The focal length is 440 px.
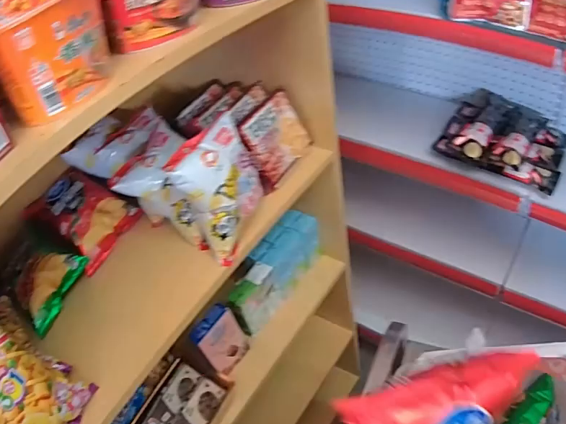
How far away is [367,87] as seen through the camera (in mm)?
1282

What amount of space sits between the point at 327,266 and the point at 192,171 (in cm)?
51.5

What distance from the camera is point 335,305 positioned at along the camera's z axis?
1071 mm

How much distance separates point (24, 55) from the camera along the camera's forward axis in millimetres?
319

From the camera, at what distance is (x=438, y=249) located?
1162 millimetres

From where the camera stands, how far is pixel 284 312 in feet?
3.055

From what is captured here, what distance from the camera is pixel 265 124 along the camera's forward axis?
0.704 metres

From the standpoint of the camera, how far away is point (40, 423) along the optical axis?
1.376 feet

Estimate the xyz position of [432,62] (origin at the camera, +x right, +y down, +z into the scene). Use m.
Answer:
(0.371, -0.396, 1.056)

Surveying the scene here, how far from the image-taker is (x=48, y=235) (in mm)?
641

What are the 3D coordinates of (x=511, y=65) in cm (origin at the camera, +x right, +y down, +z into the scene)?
(52.8, -36.6, 91.9)

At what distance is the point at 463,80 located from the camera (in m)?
1.030

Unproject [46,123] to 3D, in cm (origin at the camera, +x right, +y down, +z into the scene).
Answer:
(-22.3, -8.5, 36.5)
